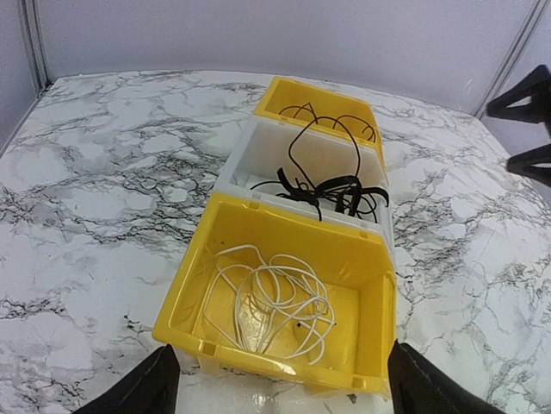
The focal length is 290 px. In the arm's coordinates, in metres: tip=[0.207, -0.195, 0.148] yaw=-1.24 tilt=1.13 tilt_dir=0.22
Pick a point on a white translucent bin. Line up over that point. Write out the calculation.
White translucent bin: at (325, 157)
Where the gripper would land: (246, 391)
Offset right in the picture ≈ 0.068 m
Offset up in the picture ≈ 0.227 m
Picture right, in the arm's axes = (cos(yaw), sin(yaw)) = (cos(-1.24), sin(-1.24)) = (0.325, -0.946)
Picture up, in the arm's axes = (-sin(yaw), cos(yaw)) = (0.946, 0.325)
Move = offset right · picture right + offset up · picture up = 0.068 · (0.325, -0.946) + 0.227 · (0.946, 0.325) = (0.237, 0.009) m
Target = tip + move = (0.207, -0.195) + (0.237, 0.009) = (0.444, -0.186) m
Distance to move = √(0.237² + 0.009²) = 0.237 m
Lined up before moving (within 0.02 m)? 0.237 ≥ 0.02, so no
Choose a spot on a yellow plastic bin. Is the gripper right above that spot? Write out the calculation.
Yellow plastic bin: at (349, 259)
Where the gripper would land: (246, 391)
Offset right in the picture ≈ 0.077 m
Offset up in the picture ≈ 0.103 m
Picture right, in the arm's axes = (cos(yaw), sin(yaw)) = (cos(-1.24), sin(-1.24)) = (0.325, -0.946)
Picture up, in the arm's axes = (-sin(yaw), cos(yaw)) = (0.946, 0.325)
Move = offset right · picture right + offset up · picture up = 0.077 · (0.325, -0.946) + 0.103 · (0.946, 0.325) = (0.122, -0.039) m
Target = tip + move = (0.207, -0.195) + (0.122, -0.039) = (0.329, -0.234) m
Distance to move = √(0.122² + (-0.039)²) = 0.128 m
Lined up (within 0.02 m)? 0.128 ≥ 0.02, so no
